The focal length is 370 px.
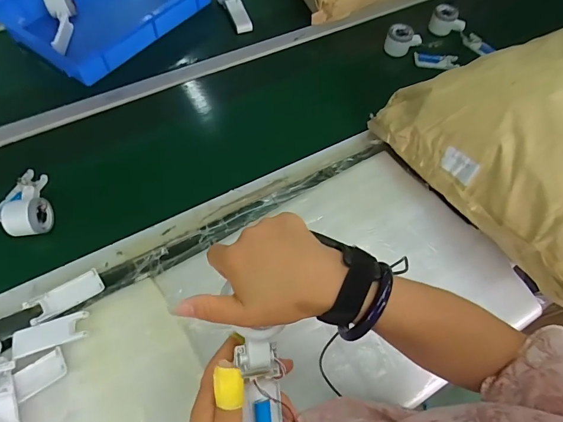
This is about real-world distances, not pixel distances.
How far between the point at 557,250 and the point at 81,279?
68.7 cm

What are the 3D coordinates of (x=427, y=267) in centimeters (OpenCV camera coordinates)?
(24.9, 9.6, 62.6)

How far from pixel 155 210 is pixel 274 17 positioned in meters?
0.54

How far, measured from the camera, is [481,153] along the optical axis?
551mm

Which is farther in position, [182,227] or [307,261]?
[182,227]

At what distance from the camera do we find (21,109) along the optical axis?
32.12 inches

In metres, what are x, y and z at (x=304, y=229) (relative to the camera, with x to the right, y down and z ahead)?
(0.020, 0.015, 0.314)

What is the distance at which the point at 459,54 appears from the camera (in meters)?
0.89

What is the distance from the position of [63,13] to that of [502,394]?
1045mm

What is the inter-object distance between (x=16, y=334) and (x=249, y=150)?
0.54 meters

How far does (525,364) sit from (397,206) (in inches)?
15.82

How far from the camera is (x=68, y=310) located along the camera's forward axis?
0.56 metres

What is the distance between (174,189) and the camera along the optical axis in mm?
849

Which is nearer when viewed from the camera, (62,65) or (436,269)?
(436,269)

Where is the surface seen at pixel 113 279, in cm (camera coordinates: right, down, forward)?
(-26.5, 10.7, 59.0)

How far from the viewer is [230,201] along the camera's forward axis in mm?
666

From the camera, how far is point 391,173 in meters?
0.70

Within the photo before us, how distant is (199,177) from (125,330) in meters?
0.40

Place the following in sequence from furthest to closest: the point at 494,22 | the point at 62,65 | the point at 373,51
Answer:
the point at 494,22, the point at 373,51, the point at 62,65

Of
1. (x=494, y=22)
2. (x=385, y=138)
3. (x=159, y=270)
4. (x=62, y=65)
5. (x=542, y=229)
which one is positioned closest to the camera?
(x=542, y=229)

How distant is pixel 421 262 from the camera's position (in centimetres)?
62.9

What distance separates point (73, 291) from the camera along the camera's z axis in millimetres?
576

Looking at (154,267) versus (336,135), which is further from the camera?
(336,135)
